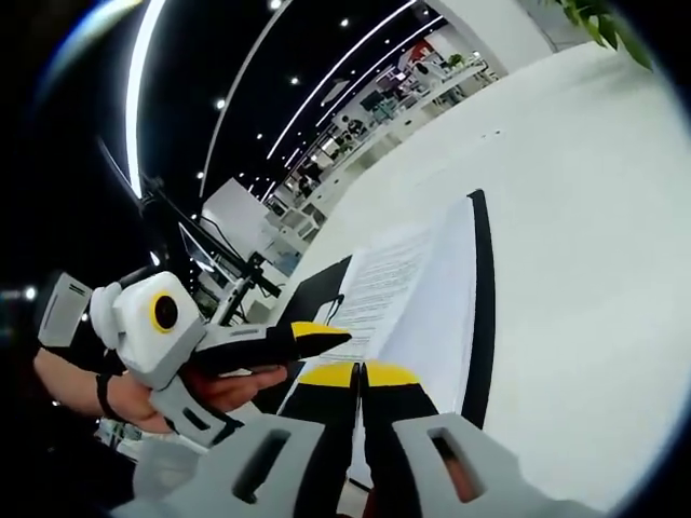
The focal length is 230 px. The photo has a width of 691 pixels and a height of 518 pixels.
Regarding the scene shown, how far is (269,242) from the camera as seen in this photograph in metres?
4.198

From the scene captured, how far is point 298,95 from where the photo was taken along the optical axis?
3.746m

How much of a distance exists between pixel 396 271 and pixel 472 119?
0.493 metres

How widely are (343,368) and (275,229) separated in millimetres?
3934

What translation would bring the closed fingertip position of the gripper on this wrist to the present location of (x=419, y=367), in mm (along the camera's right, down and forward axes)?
(43, 13, 24)

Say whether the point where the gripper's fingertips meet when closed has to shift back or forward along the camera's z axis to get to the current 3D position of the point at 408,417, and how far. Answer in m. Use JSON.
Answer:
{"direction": "back", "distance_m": 0.065}

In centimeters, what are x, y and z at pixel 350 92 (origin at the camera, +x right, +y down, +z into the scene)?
(-11.9, -470.0, 493.0)

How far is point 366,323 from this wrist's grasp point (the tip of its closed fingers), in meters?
0.115

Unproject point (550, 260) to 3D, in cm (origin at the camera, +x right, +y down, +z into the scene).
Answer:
(14.2, -0.3, 12.1)

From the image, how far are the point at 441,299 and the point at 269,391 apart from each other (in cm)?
30.6

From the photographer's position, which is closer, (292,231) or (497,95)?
(497,95)

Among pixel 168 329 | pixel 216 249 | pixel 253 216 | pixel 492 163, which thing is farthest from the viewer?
pixel 253 216

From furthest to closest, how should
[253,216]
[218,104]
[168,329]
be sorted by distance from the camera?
[253,216]
[218,104]
[168,329]

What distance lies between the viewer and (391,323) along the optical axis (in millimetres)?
210

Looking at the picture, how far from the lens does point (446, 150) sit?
0.429 meters

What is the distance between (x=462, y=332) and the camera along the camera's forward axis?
0.467 ft

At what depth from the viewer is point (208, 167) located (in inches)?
128.21

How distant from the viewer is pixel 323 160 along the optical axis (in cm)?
520.0

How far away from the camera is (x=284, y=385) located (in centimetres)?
29.0

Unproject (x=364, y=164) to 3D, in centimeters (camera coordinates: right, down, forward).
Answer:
(12.9, -133.2, 283.7)

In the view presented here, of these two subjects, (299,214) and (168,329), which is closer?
(168,329)

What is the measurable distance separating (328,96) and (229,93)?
385.2 cm

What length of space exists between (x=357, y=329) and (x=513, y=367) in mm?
168

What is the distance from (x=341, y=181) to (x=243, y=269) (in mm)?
2144

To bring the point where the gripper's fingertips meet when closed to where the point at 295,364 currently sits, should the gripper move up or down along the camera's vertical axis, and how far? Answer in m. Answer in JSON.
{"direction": "down", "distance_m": 0.082}

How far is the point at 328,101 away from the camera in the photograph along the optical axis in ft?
16.372
